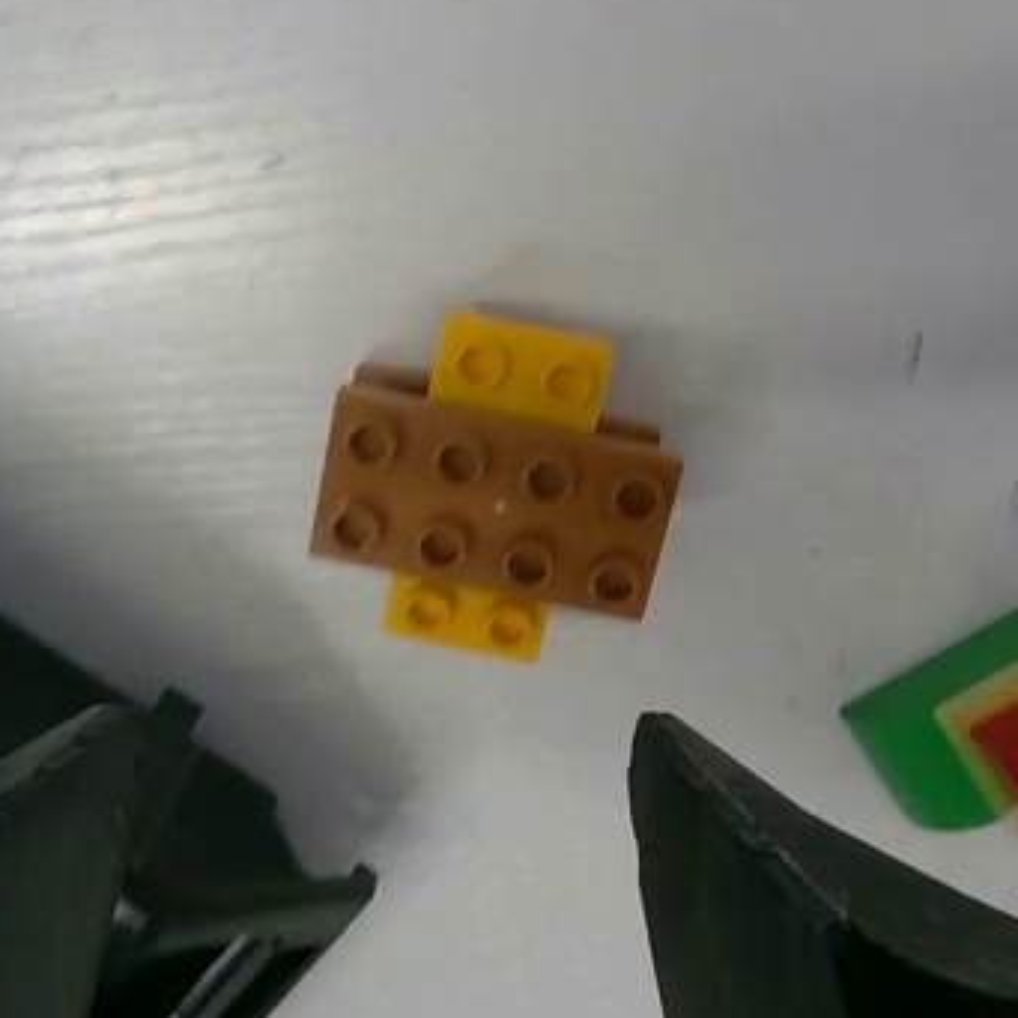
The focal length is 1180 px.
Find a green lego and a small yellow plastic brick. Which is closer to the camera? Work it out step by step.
Green lego: at (897, 732), depth ≈ 24.5 cm
Small yellow plastic brick: at (511, 368), depth ≈ 21.2 cm
Compare the depths: 21.2 < 24.5
Closer: small yellow plastic brick
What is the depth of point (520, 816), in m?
0.272
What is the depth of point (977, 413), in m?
0.236
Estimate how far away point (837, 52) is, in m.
0.217
